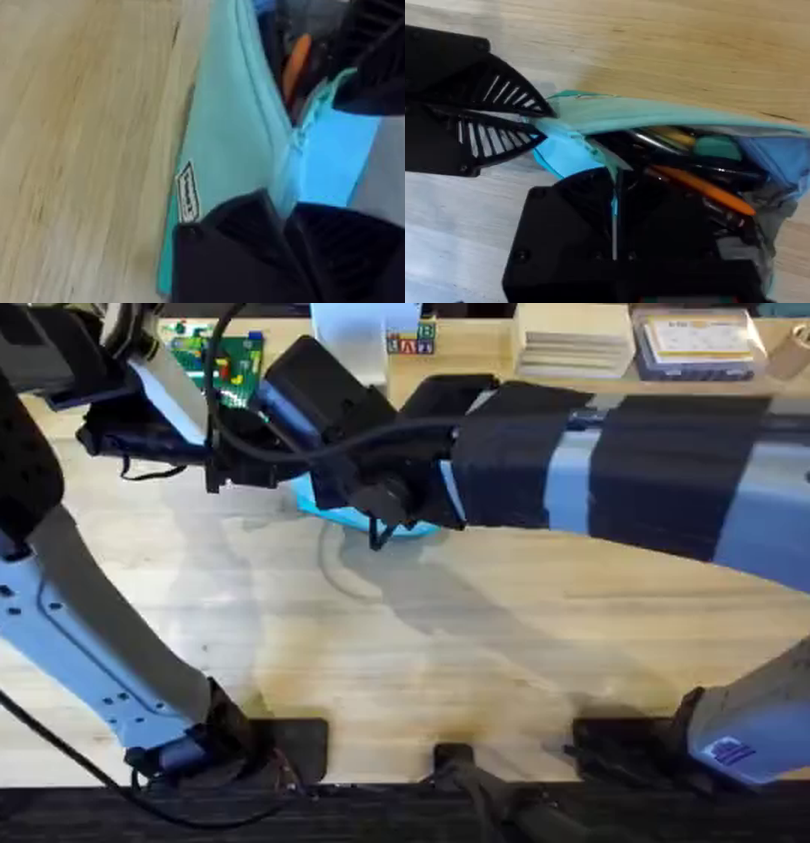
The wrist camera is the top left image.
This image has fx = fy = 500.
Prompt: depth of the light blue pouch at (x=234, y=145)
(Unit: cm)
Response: It's 21.7 cm away.

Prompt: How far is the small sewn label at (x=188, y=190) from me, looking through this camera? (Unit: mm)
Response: Its depth is about 235 mm.

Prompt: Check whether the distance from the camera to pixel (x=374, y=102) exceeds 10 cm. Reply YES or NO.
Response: YES

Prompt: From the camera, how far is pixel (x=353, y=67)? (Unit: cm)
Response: It's 21.8 cm away.

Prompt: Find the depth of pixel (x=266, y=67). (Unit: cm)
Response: Roughly 22.0 cm from the viewpoint.

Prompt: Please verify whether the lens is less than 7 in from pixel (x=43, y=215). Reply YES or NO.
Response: NO

